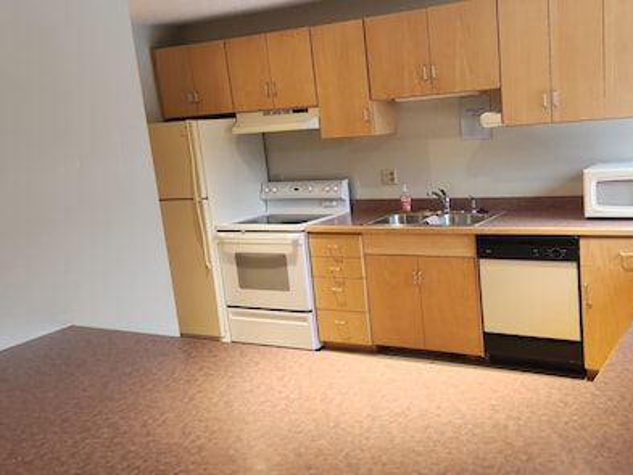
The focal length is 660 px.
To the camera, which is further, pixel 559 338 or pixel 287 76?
pixel 287 76

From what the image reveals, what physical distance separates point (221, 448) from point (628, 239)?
2.50m

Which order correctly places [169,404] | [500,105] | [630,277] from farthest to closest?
1. [500,105]
2. [630,277]
3. [169,404]

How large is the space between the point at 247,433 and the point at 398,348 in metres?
3.00

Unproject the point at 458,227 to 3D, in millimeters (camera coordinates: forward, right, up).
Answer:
(3466, 762, 52)

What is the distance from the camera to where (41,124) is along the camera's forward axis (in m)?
1.89

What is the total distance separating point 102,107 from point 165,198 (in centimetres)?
243

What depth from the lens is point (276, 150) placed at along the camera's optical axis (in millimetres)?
4808

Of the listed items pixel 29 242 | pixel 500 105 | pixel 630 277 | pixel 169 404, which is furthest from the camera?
pixel 500 105

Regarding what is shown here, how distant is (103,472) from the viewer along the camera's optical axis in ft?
3.62

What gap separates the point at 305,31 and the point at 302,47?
10 cm

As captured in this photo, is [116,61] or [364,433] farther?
[116,61]

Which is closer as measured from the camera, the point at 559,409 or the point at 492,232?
the point at 559,409

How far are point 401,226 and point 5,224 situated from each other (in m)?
2.30

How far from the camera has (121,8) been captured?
2087 mm

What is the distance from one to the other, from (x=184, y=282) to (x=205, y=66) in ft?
4.78

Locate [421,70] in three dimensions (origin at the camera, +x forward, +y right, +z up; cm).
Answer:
(369, 60, 95)

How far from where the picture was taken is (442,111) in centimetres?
405

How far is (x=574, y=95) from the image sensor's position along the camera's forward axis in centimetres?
326

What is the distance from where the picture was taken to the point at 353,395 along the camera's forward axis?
127cm

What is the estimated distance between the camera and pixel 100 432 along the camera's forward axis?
1.26m

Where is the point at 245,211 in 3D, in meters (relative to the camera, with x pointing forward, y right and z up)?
(4.62, -0.48, 0.18)

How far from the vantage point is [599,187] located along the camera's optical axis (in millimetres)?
3206
